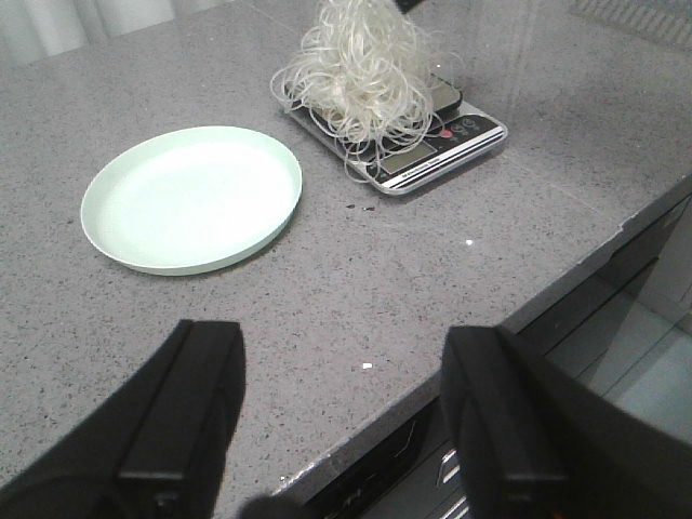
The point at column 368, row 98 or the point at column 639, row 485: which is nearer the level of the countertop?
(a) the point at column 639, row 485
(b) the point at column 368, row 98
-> b
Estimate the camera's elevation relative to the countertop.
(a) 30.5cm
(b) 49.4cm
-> a
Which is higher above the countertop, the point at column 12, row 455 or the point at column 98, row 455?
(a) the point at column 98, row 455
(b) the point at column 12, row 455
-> a
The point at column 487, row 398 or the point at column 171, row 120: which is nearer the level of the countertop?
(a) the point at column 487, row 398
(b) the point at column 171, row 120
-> b
